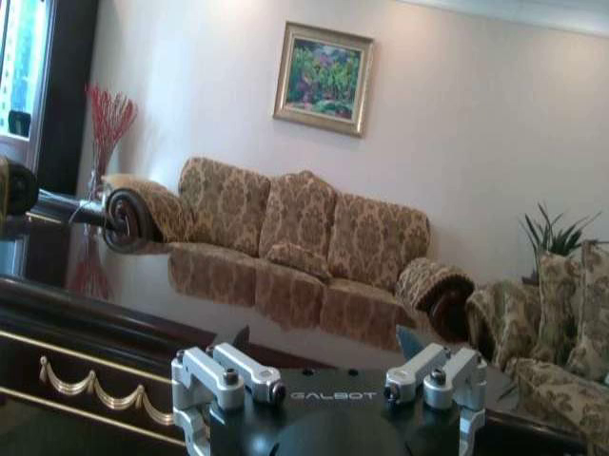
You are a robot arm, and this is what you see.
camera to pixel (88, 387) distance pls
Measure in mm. 680 mm
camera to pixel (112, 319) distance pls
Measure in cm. 65.1 cm
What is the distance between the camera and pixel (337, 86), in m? 2.754 m
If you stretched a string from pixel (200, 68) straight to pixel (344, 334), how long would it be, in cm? 265.7 cm
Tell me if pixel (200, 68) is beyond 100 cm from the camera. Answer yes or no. yes
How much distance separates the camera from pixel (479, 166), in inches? 105.5 in
